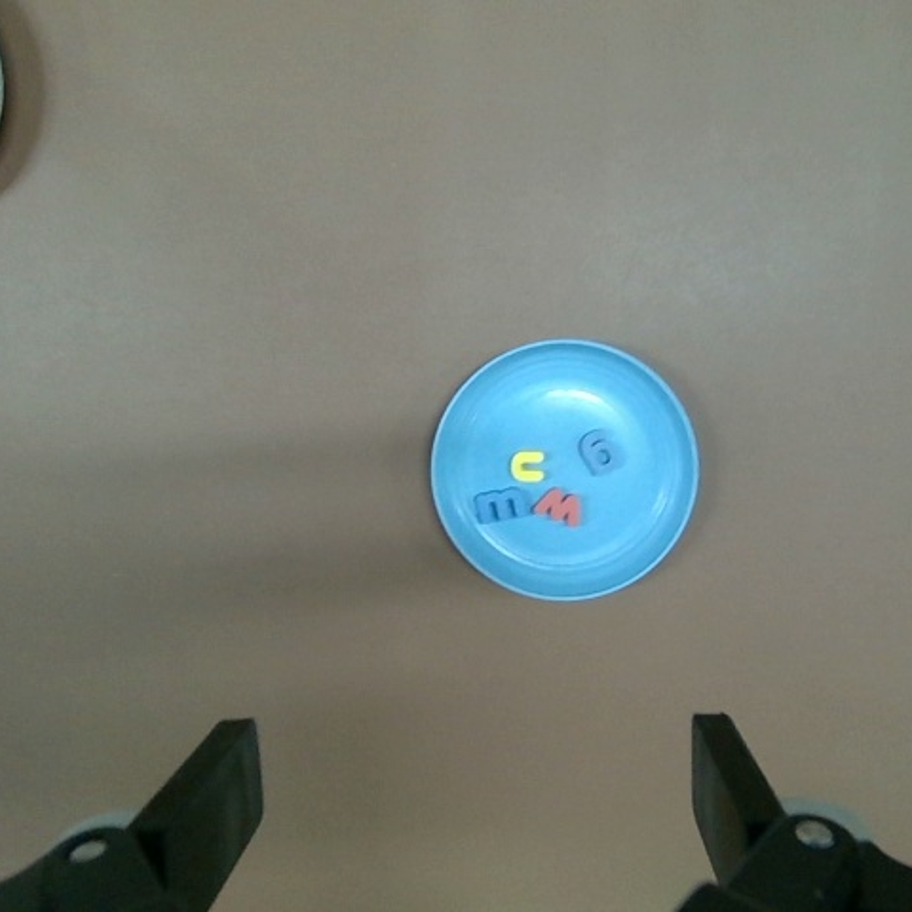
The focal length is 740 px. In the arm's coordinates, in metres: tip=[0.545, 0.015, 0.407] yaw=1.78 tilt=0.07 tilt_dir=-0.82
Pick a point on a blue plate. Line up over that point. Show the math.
Blue plate: pixel (567, 464)
Spot straight below the gripper: (539, 456)
Error right in the image ≈ 0.020 m
Error up in the image ≈ -0.006 m
Image right, in the arm's axes = (cos(yaw), sin(yaw)) = (cos(1.78), sin(1.78)) = (-0.208, 0.978)
Image up, in the arm's axes = (-sin(yaw), cos(yaw)) = (-0.978, -0.208)
Move = error right × image right + error up × image up = 0.020 × (-0.208, 0.978) + (-0.006) × (-0.978, -0.208) = (0.002, 0.021) m
New position = tip + move = (0.545, 0.015) + (0.002, 0.021) = (0.547, 0.036) m
Length of the move = √(0.002² + 0.021²) = 0.021 m
Already lined up (within 0.02 m)? 0.021 ≥ 0.02, so no
